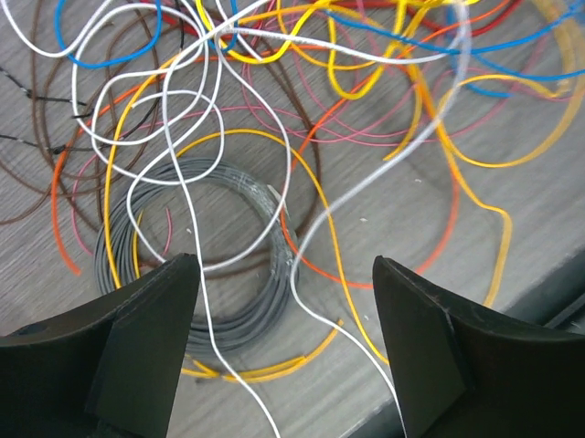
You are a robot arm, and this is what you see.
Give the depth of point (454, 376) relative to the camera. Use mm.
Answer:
76mm.
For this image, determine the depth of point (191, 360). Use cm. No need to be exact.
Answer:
Close to 22cm.
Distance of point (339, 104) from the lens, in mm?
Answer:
Somewhere near 213mm.
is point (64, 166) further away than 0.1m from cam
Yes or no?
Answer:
yes
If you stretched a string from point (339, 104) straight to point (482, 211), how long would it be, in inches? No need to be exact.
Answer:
Straight line: 5in.
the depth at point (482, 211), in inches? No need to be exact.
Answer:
9in, roughly.
